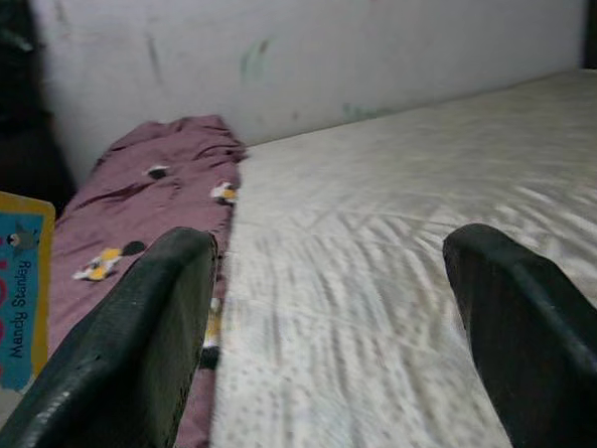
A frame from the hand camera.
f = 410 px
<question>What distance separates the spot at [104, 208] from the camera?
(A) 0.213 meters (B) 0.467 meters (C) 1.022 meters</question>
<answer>(C) 1.022 meters</answer>
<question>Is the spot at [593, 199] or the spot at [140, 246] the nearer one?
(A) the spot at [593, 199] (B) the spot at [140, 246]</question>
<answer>(A) the spot at [593, 199]</answer>
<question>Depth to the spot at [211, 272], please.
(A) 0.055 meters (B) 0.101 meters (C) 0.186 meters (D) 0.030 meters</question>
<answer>(B) 0.101 meters</answer>
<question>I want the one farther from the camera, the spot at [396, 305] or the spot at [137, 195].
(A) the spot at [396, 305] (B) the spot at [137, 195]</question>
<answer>(B) the spot at [137, 195]</answer>
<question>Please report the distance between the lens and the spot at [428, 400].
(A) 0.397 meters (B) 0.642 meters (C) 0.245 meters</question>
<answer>(A) 0.397 meters</answer>
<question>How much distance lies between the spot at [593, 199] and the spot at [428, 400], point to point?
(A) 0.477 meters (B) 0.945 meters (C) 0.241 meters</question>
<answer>(A) 0.477 meters</answer>
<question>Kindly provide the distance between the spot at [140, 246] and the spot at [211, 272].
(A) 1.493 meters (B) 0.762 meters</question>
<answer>(B) 0.762 meters</answer>
